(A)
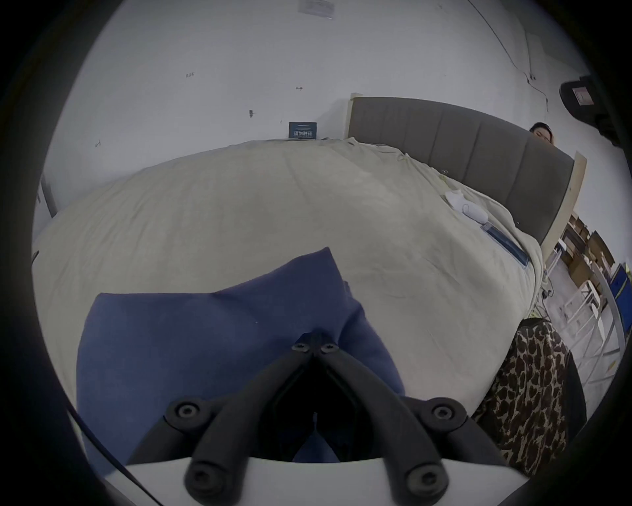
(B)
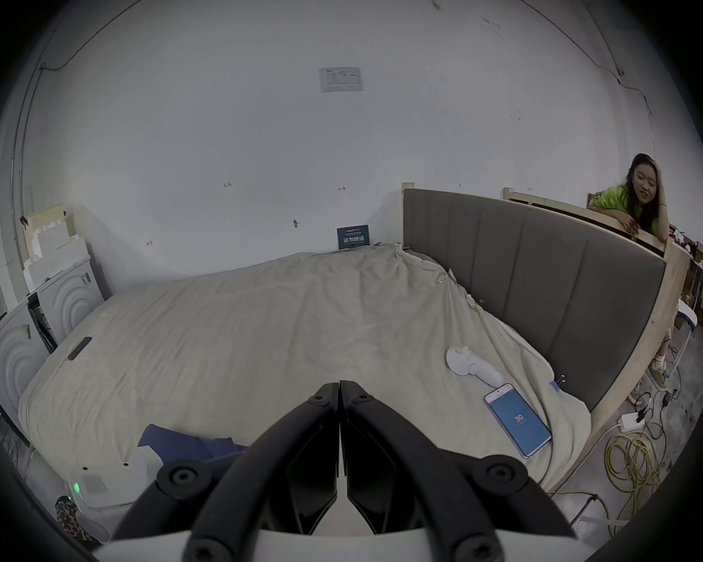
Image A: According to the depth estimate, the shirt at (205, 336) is twelve centimetres from the camera.
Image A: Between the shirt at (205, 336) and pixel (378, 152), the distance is eighty-three centimetres.
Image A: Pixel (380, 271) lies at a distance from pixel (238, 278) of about sixteen centimetres.
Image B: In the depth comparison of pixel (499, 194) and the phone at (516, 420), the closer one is the phone at (516, 420).
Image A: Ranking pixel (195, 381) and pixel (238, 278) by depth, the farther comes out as pixel (238, 278).
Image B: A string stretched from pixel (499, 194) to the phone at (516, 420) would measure one hundred fifty-four centimetres.
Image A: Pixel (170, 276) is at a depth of seventeen centimetres.
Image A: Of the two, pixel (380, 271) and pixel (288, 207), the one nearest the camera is pixel (380, 271).
